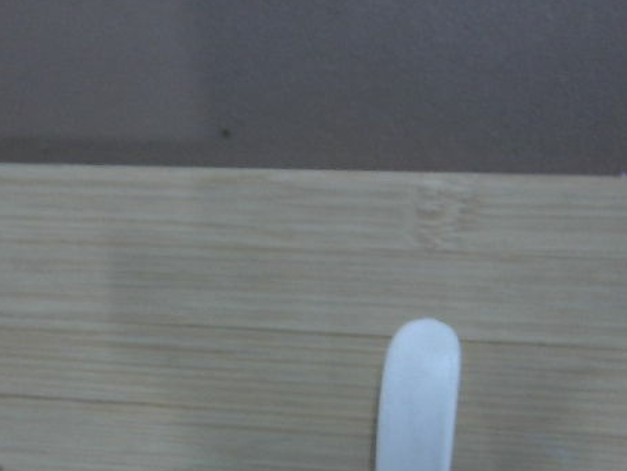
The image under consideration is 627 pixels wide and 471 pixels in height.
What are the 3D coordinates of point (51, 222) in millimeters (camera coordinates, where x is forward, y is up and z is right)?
(173, 3, -69)

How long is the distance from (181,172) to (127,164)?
0.091 ft

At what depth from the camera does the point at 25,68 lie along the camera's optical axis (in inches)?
7.40

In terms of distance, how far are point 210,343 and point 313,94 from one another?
0.073 meters

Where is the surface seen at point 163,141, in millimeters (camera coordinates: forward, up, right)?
(183, 27, -42)

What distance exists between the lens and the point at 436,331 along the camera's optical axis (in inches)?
6.20

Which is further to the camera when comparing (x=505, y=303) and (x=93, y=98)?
(x=93, y=98)

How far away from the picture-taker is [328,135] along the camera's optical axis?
0.576 ft

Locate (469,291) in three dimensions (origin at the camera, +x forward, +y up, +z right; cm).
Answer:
(15.7, -1.4, 3.9)

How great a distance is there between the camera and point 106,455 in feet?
0.578

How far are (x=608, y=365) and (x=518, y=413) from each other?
0.025 meters

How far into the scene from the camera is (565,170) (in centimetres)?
16.6

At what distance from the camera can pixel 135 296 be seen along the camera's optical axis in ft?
0.560

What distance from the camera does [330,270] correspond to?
16.2 cm

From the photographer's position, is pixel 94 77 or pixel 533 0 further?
pixel 94 77

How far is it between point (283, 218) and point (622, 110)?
3.65 inches

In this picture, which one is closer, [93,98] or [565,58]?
[565,58]

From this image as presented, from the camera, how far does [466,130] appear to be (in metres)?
0.170

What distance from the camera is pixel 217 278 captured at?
0.547ft

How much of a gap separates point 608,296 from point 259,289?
8.7 cm

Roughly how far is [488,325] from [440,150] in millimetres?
49
